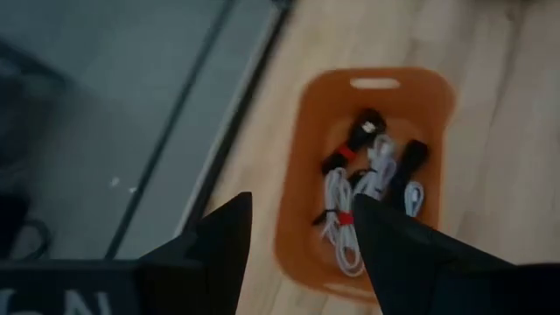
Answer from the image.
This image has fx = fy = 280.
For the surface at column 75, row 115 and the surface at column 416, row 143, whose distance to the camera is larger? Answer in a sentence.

Given the surface at column 75, row 115 and the surface at column 416, row 143, the farther one from the lens is the surface at column 75, row 115.

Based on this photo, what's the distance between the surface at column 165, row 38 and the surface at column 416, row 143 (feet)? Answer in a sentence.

Taking depth into account, the surface at column 165, row 38 and the surface at column 416, row 143 are 7.2 feet apart.

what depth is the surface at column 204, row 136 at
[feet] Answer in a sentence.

The distance from the camera to the surface at column 204, row 136 is 5.6 feet.

